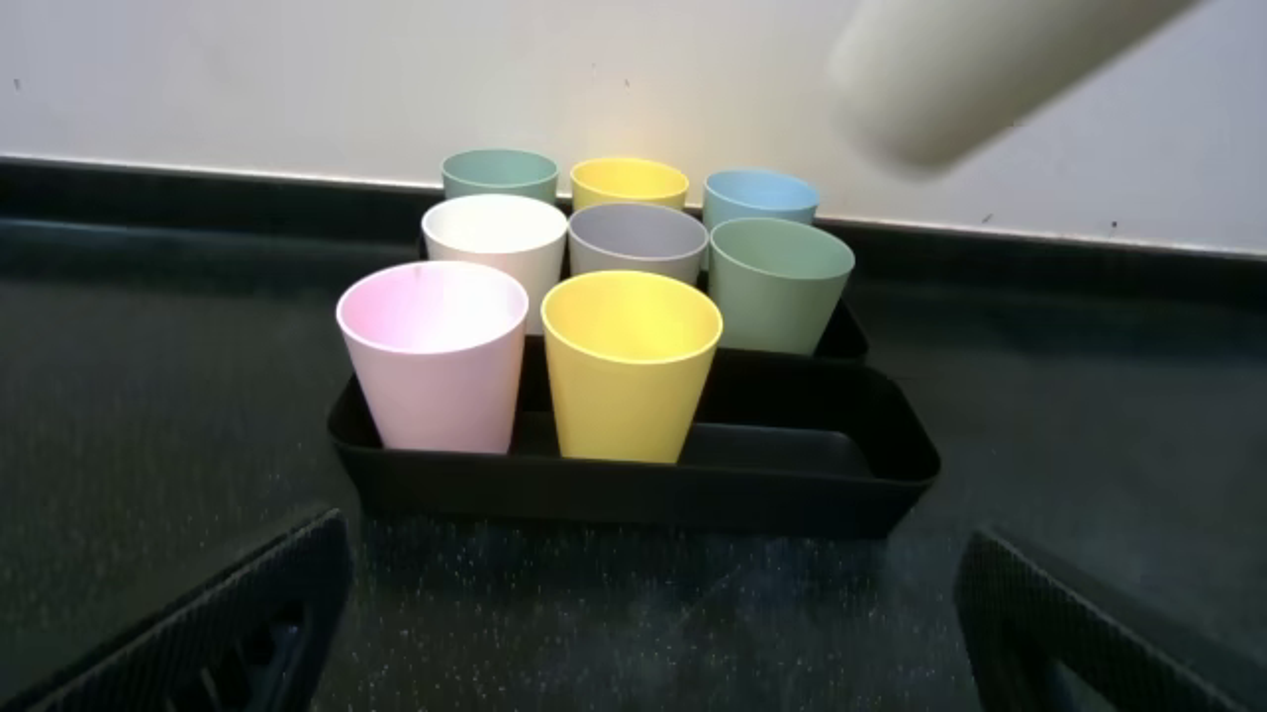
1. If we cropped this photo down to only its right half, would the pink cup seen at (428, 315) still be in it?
no
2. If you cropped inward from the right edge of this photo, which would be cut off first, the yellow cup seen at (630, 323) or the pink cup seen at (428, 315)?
the yellow cup
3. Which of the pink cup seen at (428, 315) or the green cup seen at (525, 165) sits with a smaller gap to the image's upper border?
the green cup
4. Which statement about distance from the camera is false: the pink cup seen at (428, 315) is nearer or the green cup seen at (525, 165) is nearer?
the green cup is nearer
